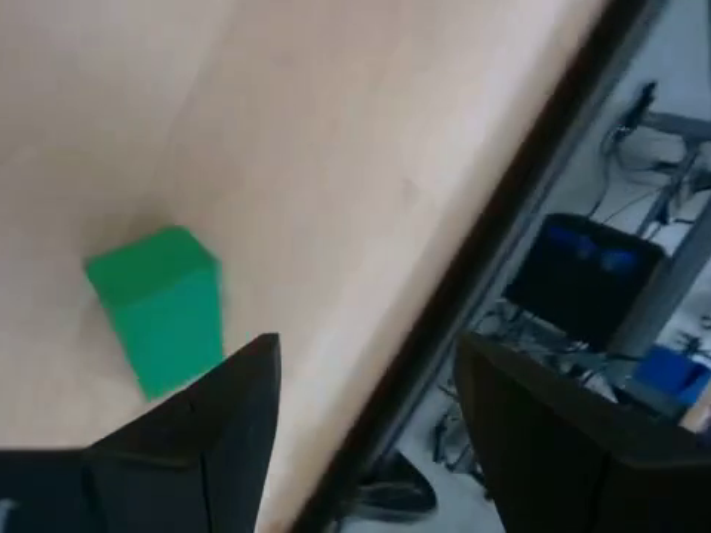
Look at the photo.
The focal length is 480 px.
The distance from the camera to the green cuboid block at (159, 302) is 4.6 inches.
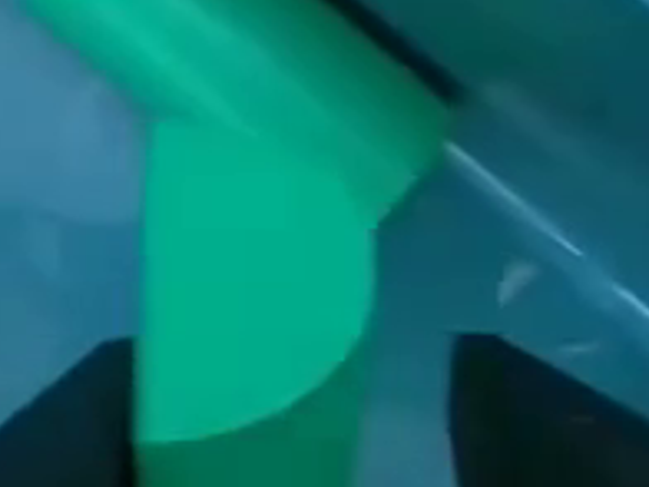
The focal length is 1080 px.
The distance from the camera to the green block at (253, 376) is 3.2 inches.
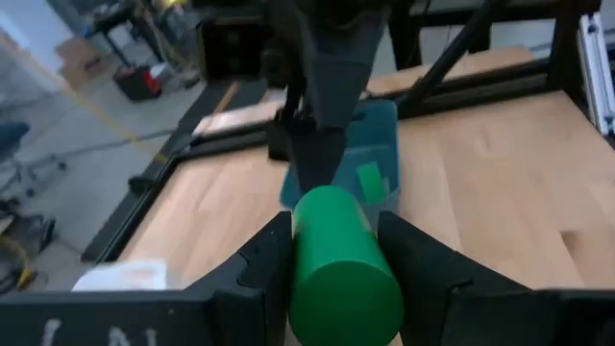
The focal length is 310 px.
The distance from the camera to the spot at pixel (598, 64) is 15.1 inches.
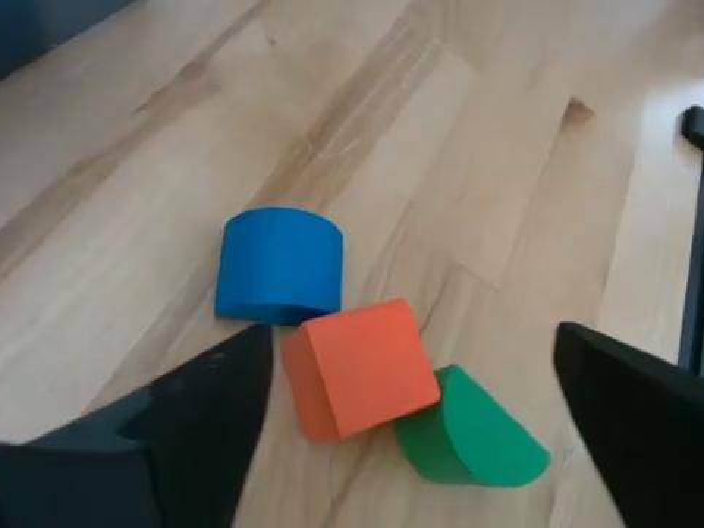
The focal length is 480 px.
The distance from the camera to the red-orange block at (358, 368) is 4.6 inches.
